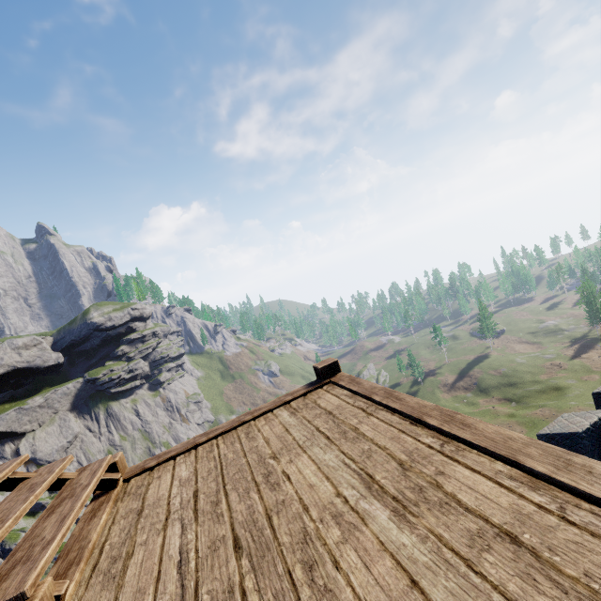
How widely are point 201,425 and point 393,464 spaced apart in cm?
8676

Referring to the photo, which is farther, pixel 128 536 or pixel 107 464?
pixel 107 464

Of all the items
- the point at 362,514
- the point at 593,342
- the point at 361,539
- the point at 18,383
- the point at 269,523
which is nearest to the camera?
the point at 361,539

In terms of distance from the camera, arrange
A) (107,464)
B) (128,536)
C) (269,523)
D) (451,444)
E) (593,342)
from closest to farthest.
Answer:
1. (269,523)
2. (451,444)
3. (128,536)
4. (107,464)
5. (593,342)

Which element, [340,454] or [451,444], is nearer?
[451,444]

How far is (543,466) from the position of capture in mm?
1679

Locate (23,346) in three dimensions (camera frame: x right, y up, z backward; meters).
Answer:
(-58.90, -9.70, -64.00)

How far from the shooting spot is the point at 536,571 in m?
1.25

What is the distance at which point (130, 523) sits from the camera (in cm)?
256

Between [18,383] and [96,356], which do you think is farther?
[96,356]

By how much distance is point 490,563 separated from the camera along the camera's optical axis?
134 cm

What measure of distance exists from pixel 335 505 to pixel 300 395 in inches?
83.3

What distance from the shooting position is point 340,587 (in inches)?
57.4

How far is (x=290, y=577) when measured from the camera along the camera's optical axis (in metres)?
1.61

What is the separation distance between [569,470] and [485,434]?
51 centimetres

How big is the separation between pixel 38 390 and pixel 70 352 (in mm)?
10001

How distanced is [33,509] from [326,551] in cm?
7167

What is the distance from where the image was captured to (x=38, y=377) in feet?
219

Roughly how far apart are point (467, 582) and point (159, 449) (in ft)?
269

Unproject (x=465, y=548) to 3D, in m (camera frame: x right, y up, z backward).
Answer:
(0.79, -1.19, -1.44)

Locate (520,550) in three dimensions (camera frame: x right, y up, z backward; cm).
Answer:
(99, -112, -135)

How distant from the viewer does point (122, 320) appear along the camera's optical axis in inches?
2960

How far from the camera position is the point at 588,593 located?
1.13m
